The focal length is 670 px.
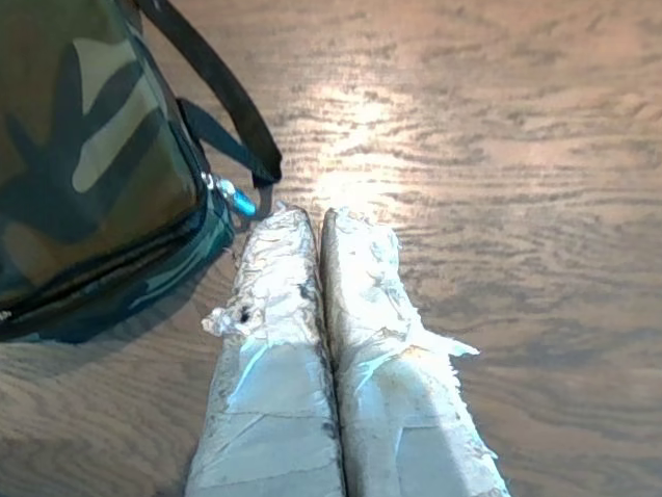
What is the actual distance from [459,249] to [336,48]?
21.9 cm

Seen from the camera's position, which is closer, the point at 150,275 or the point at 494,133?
the point at 150,275

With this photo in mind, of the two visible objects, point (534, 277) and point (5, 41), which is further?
point (534, 277)

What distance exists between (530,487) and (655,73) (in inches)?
15.55

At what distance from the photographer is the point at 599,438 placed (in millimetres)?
617

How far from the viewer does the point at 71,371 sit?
0.587 meters

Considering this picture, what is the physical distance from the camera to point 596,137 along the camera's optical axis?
645 mm

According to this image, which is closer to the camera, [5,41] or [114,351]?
[5,41]

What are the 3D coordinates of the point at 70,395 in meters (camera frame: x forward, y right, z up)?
(0.584, -0.239, -0.135)

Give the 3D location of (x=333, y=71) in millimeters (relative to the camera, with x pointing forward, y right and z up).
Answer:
(636, 0, 165)

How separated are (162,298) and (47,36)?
0.821 ft

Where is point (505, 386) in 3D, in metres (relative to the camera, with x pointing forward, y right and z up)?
(0.616, 0.154, -0.125)

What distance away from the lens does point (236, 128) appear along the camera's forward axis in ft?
2.044

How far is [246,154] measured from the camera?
61.4 centimetres

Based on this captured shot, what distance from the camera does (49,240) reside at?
444 mm

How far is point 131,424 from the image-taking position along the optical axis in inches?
23.09

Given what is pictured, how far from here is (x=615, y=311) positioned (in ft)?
2.065

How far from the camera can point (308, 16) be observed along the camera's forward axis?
63.9 centimetres

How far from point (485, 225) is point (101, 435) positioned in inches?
15.69

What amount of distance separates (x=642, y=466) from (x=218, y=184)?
45.2 centimetres

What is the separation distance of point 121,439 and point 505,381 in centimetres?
35.1
